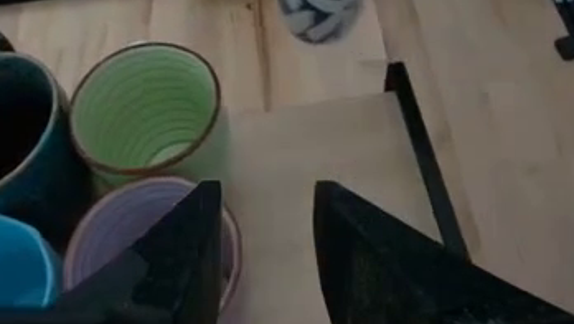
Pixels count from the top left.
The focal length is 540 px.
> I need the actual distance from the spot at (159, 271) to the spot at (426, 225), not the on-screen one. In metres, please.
Around 0.315 metres.
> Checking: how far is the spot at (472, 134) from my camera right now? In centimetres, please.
I'd estimate 55.8 centimetres.
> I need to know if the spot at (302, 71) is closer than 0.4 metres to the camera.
no
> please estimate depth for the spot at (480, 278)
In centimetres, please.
Depth: 7.1 centimetres.
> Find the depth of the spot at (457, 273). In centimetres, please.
Close to 7.2 centimetres.
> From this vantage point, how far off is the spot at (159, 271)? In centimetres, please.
Its depth is about 6.8 centimetres.
